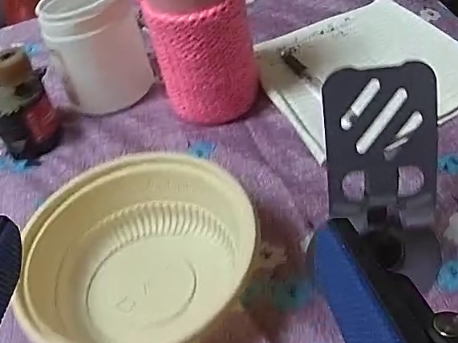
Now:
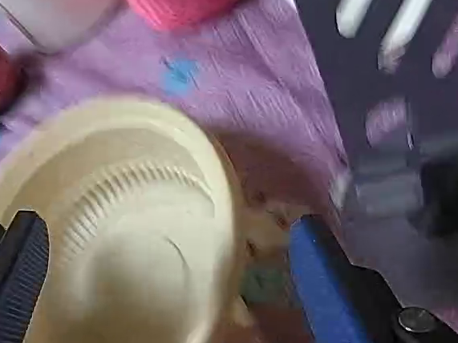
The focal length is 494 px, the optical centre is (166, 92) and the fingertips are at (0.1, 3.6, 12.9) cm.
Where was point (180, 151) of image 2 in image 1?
[211, 196]
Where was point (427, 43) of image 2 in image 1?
[382, 143]
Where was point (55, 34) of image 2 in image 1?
[98, 101]
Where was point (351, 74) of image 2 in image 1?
[341, 152]
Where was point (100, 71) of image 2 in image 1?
[130, 137]
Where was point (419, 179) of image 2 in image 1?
[366, 218]
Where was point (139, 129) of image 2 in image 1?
[183, 175]
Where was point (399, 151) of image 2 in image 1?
[357, 201]
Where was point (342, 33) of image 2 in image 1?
[343, 128]
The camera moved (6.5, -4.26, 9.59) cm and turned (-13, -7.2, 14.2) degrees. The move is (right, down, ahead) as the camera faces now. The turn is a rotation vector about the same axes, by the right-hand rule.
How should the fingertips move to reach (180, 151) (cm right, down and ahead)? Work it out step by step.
In image 1: (211, 196)
Lens distortion: small
Without the rotation = (211, 196) rotated by (13, 7.2, -14.2) degrees = (283, 63)
Disparity in x = 283 - 180 = 103 px
Pixels from centre = 283 - 166 = 117 px
Depth = (focal length · move right - pixels from centre · move ahead) / disparity = (494 · 6.5 - 117 · 9.59) / 103 = (3211 - 1122.03) / 103 = 2088.97 / 103 = 20.3 cm
Right of the camera = (x - centre x) · depth / focal length = (180 - 166) · 20.3 / 494 = 0.6 cm
Down from the camera = (y - centre y) · depth / focal length = (151 - 92) · 20.3 / 494 = 2.4 cm
Offset = (right, down, depth) - fingertips = (0.6, 2.4, 20.3) - (0.1, 3.6, 12.9) = (0.5, -1.2, 7.4) cm
If I closed now, would that point be between the fingertips? no
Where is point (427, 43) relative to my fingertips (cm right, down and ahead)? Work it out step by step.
In image 1: (382, 143)
Lens distortion: large, but it has little effect on this depth
Without the rotation = (382, 143) rotated by (13, 7.2, -14.2) degrees = (456, -37)
Disparity in y = -37 - 43 = -80 px
Pixels from centre = -37 - 92 = -129 px
Depth = (focal length · move down - pixels from centre · move ahead) / disparity = (494 · (-4.26) - (-129) · 9.59) / (-80) = (-2104.44 - (-1237.11)) / (-80) = -867.33 / (-80) = 10.8 cm
Right of the camera ≈ 6.4 cm
Down from the camera ≈ -1.2 cm
Offset = (right, down, depth) - fingertips = (6.4, -1.2, 10.8) - (0.1, 3.6, 12.9) = (6.3, -4.8, -2.1) cm
If I closed now, would that point be between the fingertips? no
